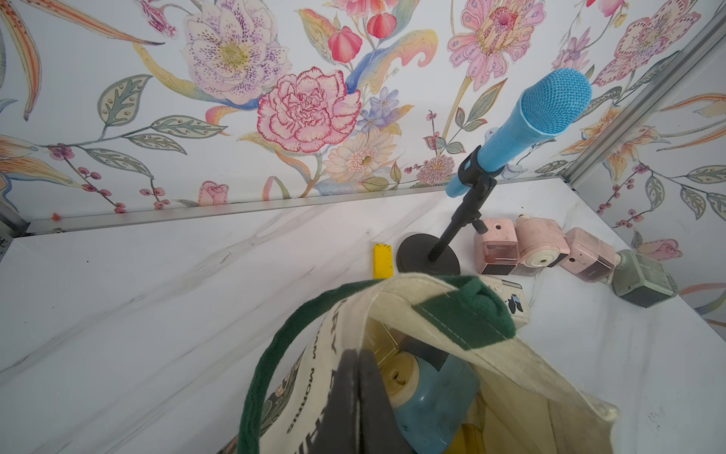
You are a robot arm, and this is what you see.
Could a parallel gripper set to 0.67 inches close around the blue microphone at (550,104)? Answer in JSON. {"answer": false}
